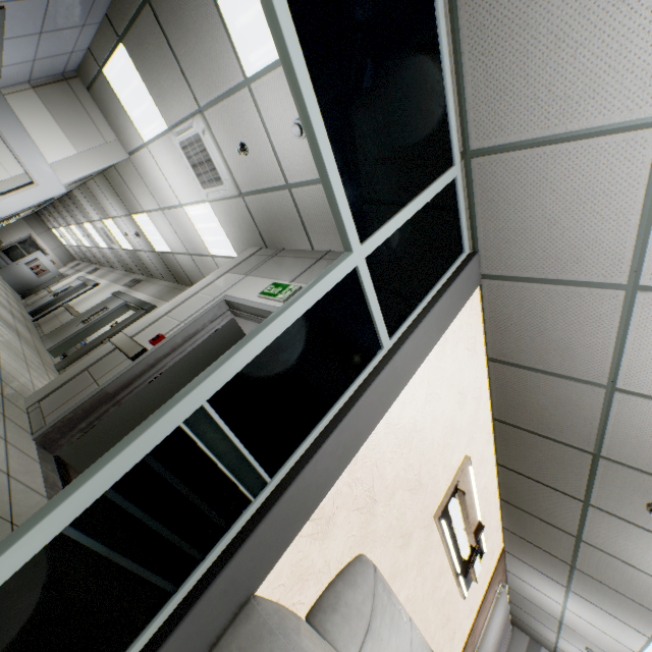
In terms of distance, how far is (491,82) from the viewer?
1960mm

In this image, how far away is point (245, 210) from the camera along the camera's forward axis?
14.9 feet

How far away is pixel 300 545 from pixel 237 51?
3955 millimetres

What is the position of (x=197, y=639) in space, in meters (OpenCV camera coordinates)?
(-0.54, 1.31, 1.36)

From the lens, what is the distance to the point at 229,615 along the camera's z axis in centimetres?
147

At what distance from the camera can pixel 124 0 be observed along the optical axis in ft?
11.5

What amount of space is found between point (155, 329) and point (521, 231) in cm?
380

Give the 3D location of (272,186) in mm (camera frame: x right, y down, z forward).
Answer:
(-636, -1653, 3875)

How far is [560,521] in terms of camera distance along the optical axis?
435cm

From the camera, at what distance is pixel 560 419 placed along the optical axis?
10.7 feet

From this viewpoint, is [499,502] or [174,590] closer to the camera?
[174,590]

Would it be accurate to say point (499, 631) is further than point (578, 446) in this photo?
Yes

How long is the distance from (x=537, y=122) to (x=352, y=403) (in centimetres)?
200

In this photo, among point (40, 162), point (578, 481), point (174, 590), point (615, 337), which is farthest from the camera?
point (40, 162)

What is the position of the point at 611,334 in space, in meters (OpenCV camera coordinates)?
(2.13, 0.06, 2.43)

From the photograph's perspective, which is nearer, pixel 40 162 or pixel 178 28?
pixel 178 28

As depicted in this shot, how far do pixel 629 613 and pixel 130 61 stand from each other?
10.1m

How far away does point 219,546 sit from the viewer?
1.45 metres

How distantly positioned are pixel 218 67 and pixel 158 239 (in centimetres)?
532

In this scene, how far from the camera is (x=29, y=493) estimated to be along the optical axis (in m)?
2.04

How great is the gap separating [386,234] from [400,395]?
1097 mm

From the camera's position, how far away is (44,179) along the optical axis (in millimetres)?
4914

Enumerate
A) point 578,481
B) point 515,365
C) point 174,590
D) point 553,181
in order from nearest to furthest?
point 174,590, point 553,181, point 515,365, point 578,481
